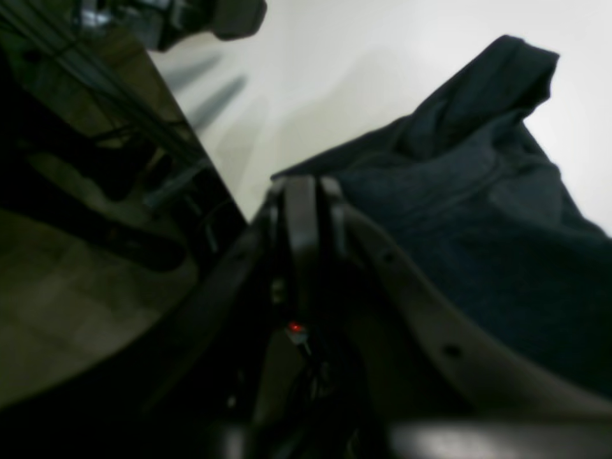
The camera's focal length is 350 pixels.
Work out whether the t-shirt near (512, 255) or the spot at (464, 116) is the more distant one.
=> the spot at (464, 116)
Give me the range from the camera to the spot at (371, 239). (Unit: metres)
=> around 0.087 m
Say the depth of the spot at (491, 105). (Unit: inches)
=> around 8.3 in
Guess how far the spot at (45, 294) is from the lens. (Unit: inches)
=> around 49.8 in
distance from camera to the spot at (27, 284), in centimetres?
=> around 129.2 cm
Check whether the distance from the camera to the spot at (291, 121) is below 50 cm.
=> yes
